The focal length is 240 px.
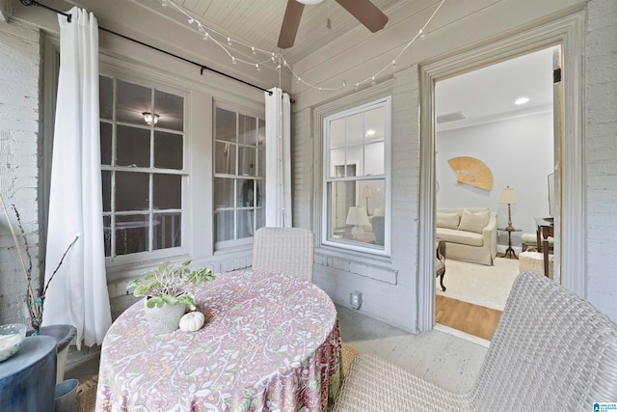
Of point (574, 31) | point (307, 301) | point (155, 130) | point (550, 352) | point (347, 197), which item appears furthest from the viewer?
point (347, 197)

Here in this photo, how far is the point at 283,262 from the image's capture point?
6.40ft

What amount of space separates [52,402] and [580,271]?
3.00 metres

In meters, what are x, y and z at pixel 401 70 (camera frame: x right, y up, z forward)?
(0.83, 1.20, 2.12)

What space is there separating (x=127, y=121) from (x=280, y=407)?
242cm

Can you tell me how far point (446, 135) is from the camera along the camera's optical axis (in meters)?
5.50

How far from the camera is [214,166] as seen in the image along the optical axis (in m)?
2.57

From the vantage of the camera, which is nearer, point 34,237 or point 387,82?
point 34,237

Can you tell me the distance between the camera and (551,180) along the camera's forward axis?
4.13 metres

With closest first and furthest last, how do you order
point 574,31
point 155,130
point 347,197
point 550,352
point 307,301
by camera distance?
1. point 550,352
2. point 307,301
3. point 574,31
4. point 155,130
5. point 347,197

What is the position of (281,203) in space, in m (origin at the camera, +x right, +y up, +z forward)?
(-0.32, 0.03, 2.79)

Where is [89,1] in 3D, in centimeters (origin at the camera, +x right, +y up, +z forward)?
(-164, 153, 179)

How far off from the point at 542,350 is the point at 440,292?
2.67m

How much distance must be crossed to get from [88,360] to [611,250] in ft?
11.6

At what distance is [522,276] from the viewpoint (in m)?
0.87

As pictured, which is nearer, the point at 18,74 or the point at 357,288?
the point at 18,74

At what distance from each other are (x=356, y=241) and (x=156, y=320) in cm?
210

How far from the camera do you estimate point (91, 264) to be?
1686 mm

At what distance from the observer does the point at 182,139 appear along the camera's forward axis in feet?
7.78

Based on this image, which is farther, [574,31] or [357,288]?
[357,288]

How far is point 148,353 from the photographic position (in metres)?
0.79

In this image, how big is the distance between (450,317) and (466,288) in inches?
40.3

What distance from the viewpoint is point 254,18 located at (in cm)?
225
